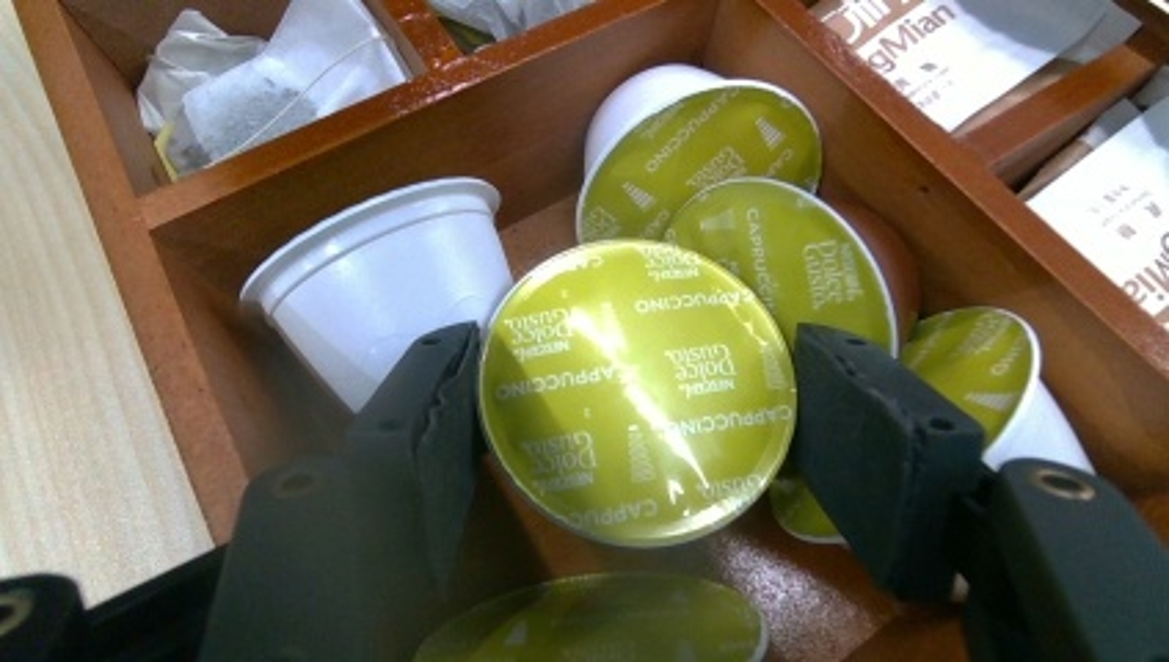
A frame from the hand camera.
Any idea how wide the glazed lid at [638, 382] is?
Answer:
Approximately 1.8 inches
Roughly how far is the glazed lid at [638, 382] from the white cup at [395, 271] in the actual scene?
Answer:
Approximately 1.8 inches
i need the depth for the glazed lid at [638, 382]
Answer:
Approximately 3.3 inches
